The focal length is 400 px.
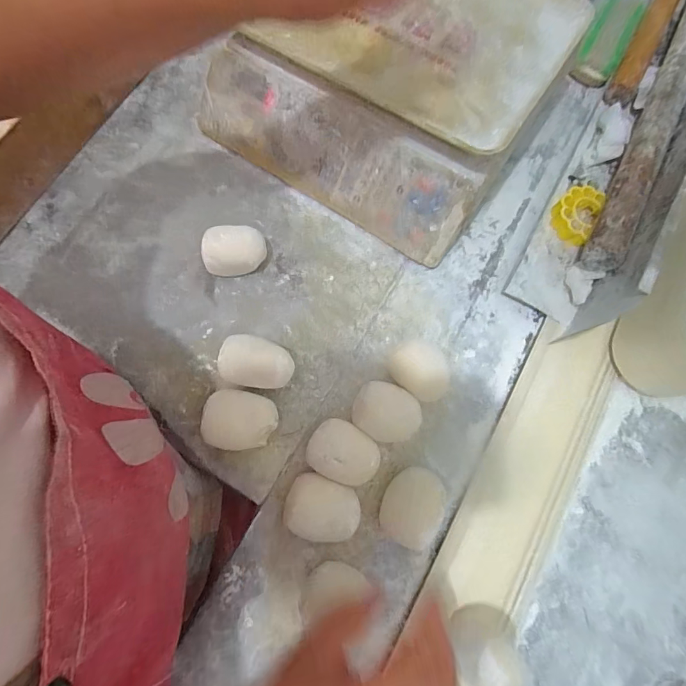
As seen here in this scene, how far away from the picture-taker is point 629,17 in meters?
0.496

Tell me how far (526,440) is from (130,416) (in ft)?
1.174

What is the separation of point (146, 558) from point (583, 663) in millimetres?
372

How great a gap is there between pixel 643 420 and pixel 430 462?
222 millimetres

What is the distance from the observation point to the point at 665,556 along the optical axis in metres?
0.381

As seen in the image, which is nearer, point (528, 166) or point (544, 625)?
point (544, 625)

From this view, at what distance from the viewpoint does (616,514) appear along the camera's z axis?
0.389 m

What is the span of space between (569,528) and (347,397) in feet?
0.786

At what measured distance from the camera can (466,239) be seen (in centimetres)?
44.6

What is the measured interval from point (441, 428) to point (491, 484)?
0.066 metres

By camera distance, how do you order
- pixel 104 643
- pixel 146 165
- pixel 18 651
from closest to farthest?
pixel 18 651 < pixel 104 643 < pixel 146 165

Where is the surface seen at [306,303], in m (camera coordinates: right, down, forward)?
(-0.041, -0.045, 0.427)

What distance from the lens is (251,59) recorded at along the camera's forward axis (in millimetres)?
419

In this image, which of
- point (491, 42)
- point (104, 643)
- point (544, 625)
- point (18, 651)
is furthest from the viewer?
point (491, 42)

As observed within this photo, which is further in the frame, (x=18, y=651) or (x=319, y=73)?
(x=319, y=73)

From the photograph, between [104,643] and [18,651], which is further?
[104,643]

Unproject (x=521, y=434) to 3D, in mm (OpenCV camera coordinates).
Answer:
(174, 88, 395)

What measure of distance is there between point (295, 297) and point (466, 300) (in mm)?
187

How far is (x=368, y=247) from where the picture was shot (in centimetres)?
44.0

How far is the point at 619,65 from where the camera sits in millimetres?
479

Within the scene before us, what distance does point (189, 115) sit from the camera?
1.573 feet

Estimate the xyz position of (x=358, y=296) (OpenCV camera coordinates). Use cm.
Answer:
(1.6, -5.2, 43.0)

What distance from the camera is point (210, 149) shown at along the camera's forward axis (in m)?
0.473
